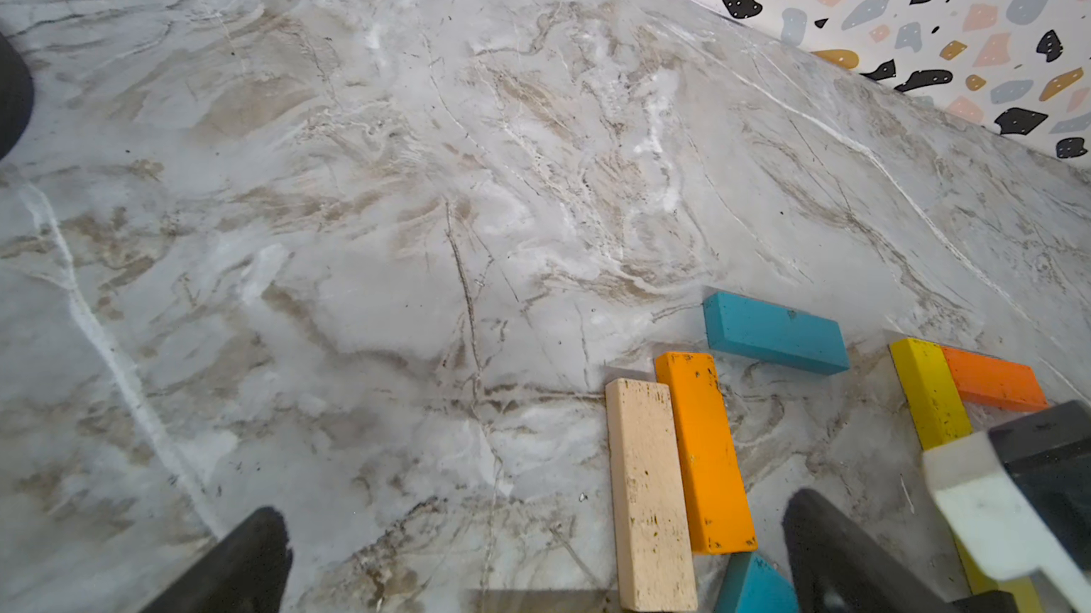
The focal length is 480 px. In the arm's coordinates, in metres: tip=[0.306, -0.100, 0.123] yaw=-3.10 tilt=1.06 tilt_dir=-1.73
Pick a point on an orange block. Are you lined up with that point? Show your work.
Orange block: at (713, 483)
Going straight down, the gripper lands at: (421, 550)
Error right in the picture ≈ 0.132 m
Error up in the picture ≈ 0.027 m
Picture right, in the arm's axes = (cos(yaw), sin(yaw)) = (cos(-3.10), sin(-3.10)) = (-0.999, -0.042)
Picture up, in the arm's axes = (-sin(yaw), cos(yaw)) = (0.042, -0.999)
Move = error right × picture right + error up × picture up = 0.132 × (-0.999, -0.042) + 0.027 × (0.042, -0.999) = (-0.131, -0.033) m
Target = tip + move = (0.306, -0.100) + (-0.131, -0.033) = (0.175, -0.133) m
Distance to move = √((-0.131)² + (-0.033)²) = 0.135 m
Lined up (within 0.02 m)? 0.135 ≥ 0.02, so no
